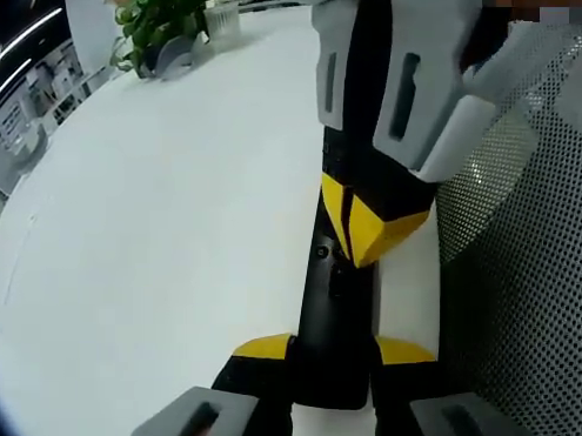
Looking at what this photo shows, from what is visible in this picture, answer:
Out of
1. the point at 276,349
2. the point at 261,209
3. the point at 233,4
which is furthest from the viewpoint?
the point at 233,4

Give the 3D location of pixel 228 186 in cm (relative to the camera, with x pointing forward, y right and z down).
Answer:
(19.1, -4.9, -2.4)

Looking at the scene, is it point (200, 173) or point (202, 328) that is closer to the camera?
point (202, 328)

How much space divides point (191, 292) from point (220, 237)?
0.139ft

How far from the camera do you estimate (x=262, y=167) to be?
0.641 ft

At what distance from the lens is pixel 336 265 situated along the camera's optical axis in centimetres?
13.9

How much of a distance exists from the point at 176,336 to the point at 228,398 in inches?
3.70

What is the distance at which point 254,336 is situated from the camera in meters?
0.129

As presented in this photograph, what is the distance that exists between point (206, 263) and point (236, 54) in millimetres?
387

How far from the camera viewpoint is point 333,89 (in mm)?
90

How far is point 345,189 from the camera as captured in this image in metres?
0.111

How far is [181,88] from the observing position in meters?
0.318

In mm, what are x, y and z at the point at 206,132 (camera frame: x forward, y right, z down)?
(238, -91, -87)

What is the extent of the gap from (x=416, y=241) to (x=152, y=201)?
0.214m

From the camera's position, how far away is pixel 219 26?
0.461 m

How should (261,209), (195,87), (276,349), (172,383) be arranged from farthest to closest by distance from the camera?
(195,87) → (261,209) → (172,383) → (276,349)

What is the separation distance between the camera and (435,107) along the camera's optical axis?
48 mm

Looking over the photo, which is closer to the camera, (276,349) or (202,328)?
(276,349)

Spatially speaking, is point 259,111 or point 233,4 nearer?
point 259,111

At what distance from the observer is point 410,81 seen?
57mm

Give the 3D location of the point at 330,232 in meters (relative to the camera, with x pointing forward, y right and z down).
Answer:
(0.152, 0.025, 0.009)

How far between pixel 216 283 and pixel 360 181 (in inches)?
4.25
